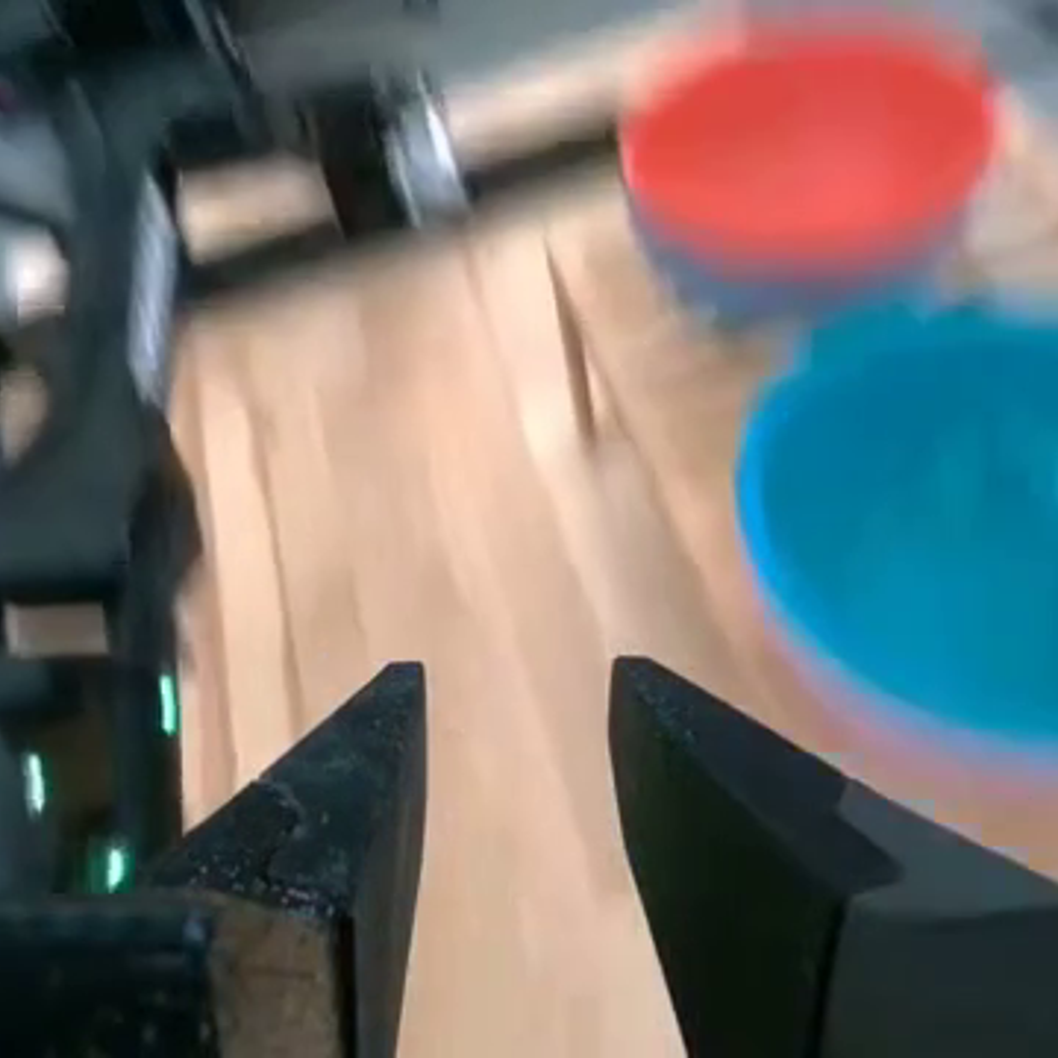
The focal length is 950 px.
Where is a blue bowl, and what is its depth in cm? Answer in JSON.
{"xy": [1041, 539], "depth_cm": 29.3}
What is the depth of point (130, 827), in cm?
32.9
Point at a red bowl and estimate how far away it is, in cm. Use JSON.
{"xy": [806, 148], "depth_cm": 44.9}
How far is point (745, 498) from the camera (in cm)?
29.1
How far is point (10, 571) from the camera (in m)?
0.336
